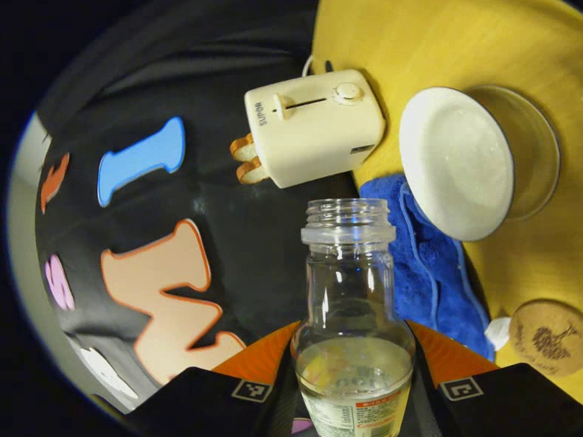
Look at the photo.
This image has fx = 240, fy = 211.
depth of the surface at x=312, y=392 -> Approximately 7.3 centimeters.
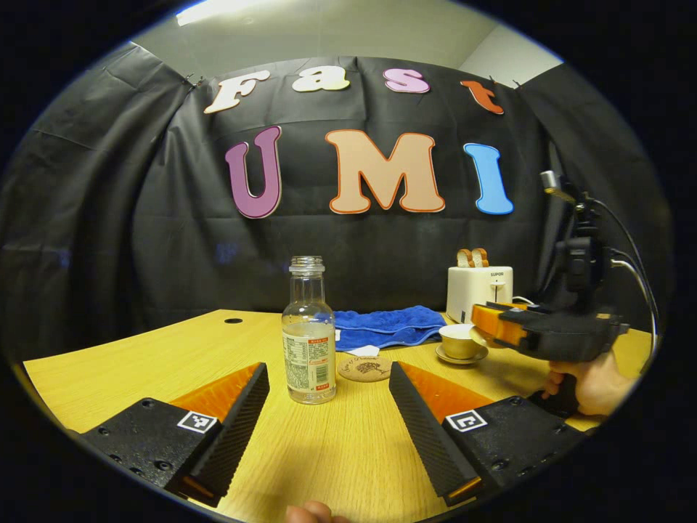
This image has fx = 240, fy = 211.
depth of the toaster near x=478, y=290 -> Approximately 45.5 centimeters.
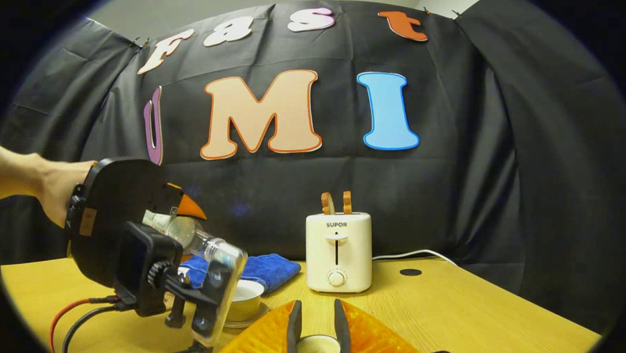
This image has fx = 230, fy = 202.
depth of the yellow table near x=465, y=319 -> Approximately 19.6 centimeters.
